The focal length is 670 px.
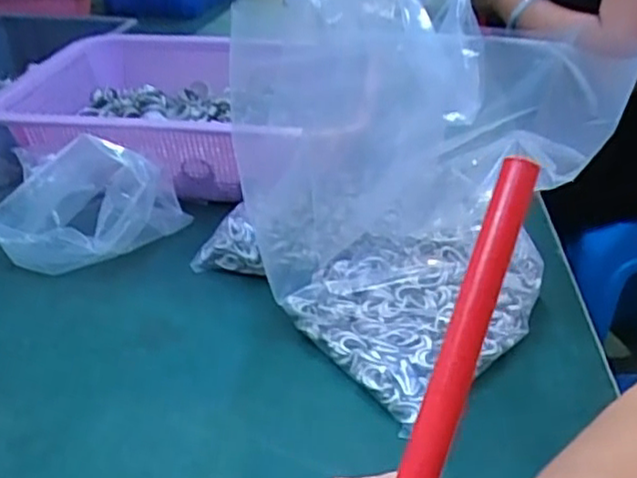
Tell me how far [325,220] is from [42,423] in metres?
0.215

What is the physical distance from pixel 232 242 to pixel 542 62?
0.239m

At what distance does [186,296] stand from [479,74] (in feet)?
0.787

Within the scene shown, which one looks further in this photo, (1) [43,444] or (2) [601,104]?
(1) [43,444]

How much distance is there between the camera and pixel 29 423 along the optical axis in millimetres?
361

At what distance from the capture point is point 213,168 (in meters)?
0.530

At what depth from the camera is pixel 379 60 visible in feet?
1.115

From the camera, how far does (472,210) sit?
385 millimetres

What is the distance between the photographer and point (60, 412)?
369mm

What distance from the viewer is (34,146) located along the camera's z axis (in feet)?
1.746

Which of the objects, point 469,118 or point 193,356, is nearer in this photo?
point 469,118

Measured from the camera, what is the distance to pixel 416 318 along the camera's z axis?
15.30 inches

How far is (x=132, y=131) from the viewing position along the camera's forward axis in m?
0.498

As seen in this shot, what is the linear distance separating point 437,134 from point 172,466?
0.227 meters

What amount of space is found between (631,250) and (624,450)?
789 mm

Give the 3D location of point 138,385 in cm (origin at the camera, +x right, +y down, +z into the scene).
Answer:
(-10.2, 8.3, 38.0)

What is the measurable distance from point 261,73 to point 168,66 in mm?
103

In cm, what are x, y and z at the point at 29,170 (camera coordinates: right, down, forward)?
(-22.0, -5.3, 51.1)

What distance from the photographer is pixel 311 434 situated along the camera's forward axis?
35.2cm

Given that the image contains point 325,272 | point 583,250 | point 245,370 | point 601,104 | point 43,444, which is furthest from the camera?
point 583,250

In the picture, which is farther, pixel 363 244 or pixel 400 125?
pixel 363 244

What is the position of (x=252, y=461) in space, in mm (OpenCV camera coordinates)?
(-33, 113, 341)

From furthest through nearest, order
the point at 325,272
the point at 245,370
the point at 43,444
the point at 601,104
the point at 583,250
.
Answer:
the point at 583,250 → the point at 325,272 → the point at 245,370 → the point at 43,444 → the point at 601,104
